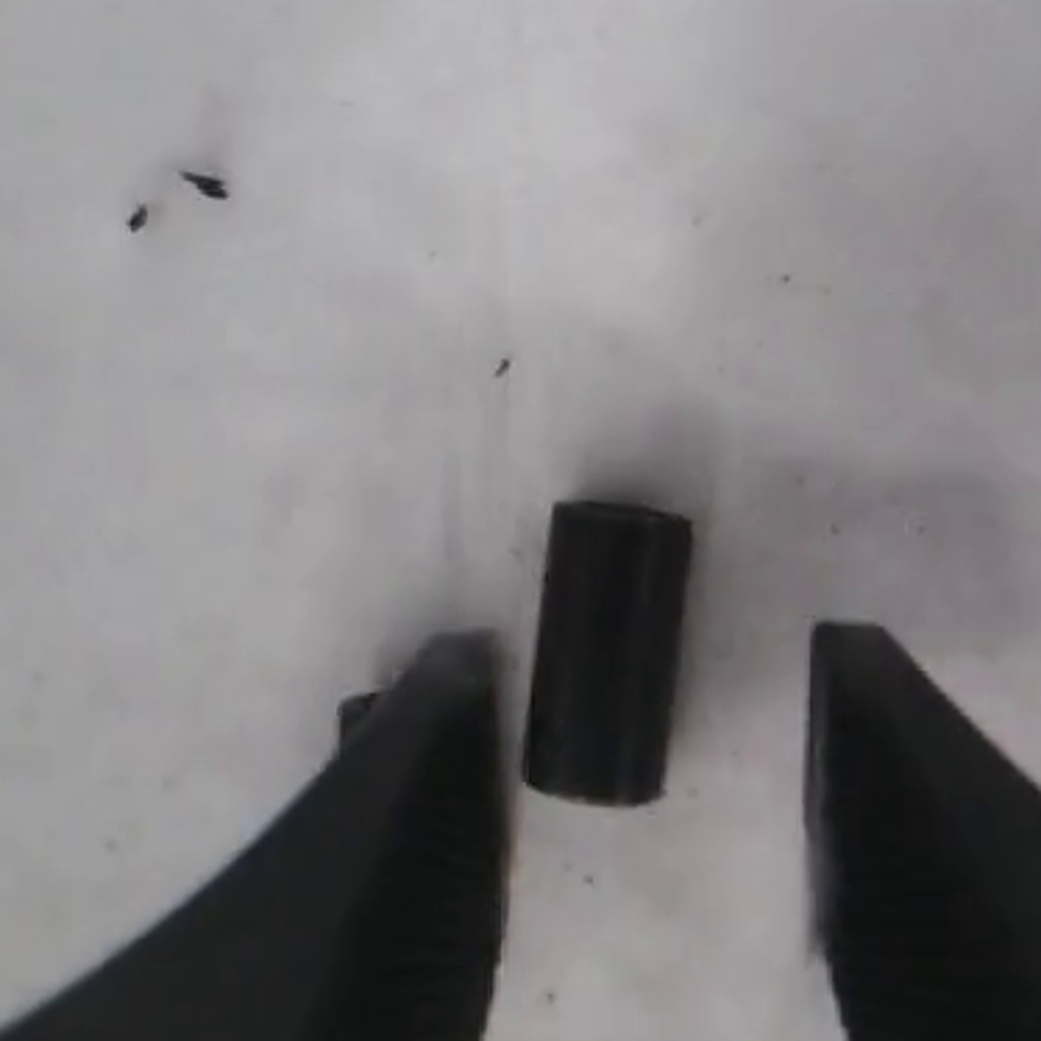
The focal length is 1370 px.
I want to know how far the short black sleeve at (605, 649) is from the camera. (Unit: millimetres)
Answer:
The short black sleeve at (605, 649) sits about 160mm away.
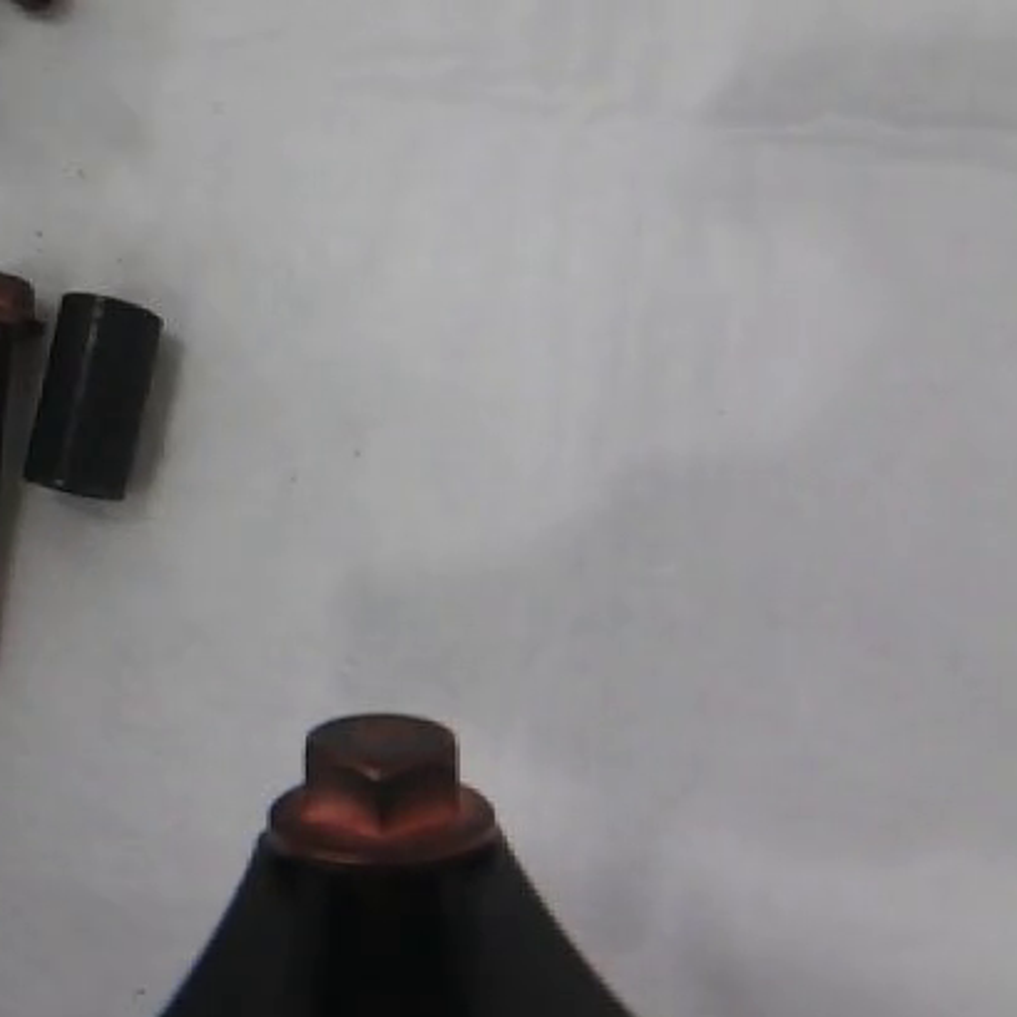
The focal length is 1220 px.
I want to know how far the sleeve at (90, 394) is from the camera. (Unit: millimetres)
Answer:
The sleeve at (90, 394) sits about 198mm away.
